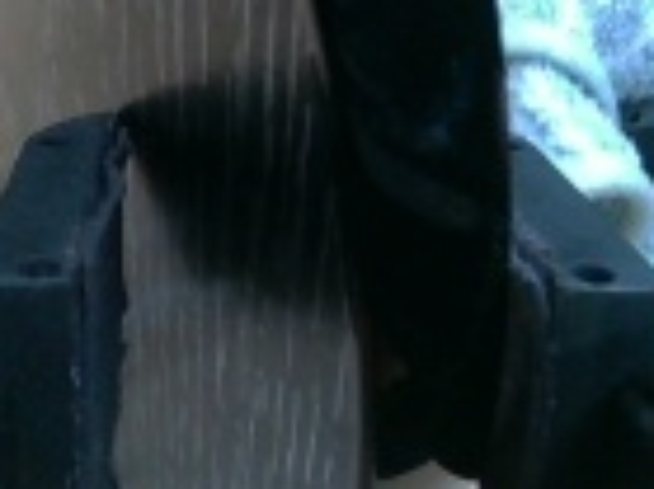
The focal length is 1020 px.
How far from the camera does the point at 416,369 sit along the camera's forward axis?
7.9cm

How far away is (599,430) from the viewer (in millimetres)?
80

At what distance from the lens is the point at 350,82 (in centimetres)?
6.7

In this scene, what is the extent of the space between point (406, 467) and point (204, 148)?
31 millimetres

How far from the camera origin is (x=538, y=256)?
8.0 centimetres

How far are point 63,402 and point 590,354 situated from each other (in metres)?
0.038

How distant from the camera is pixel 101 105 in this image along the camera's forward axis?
11.5cm

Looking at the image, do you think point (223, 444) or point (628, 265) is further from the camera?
point (223, 444)

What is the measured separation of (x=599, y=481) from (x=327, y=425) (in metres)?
0.021

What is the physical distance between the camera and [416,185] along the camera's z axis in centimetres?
7.1

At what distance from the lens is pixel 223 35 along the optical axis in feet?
0.254

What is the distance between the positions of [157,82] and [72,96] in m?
0.041

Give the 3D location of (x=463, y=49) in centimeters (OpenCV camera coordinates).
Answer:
(0.9, -1.3, 6.8)

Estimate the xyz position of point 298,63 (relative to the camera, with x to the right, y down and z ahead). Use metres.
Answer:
(-0.002, -0.013, 0.070)

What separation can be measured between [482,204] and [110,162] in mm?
38

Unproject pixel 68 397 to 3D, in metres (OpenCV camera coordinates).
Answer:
(-0.019, 0.011, 0.075)

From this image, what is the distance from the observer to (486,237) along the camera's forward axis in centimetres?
7.5

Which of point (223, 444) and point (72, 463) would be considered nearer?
point (72, 463)

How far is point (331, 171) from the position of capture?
71 mm
